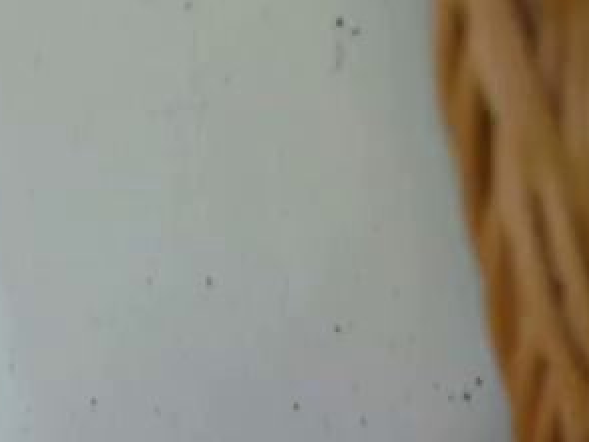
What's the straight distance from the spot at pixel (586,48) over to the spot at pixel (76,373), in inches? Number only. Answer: 2.3
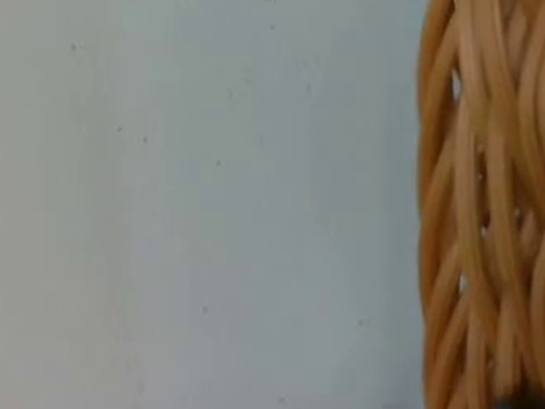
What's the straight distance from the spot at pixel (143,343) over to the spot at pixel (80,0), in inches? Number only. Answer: 3.3
